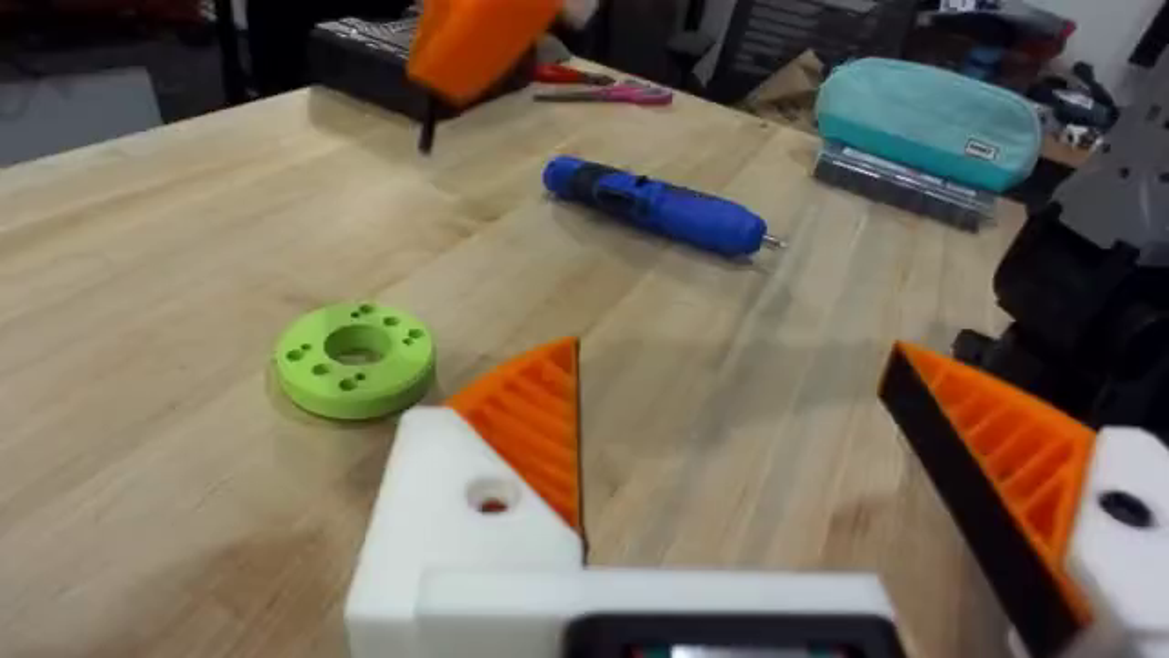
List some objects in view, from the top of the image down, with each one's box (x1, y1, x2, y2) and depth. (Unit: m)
- black box: [309, 16, 533, 121]; 0.699 m
- brown paper bag: [740, 49, 824, 133]; 1.514 m
- teal pencil case: [815, 58, 1041, 192]; 0.748 m
- red pliers: [533, 64, 616, 86]; 0.880 m
- pink scissors: [533, 80, 674, 106]; 0.881 m
- blue electric screwdriver: [542, 155, 785, 258]; 0.568 m
- green plastic ring: [274, 303, 437, 420]; 0.402 m

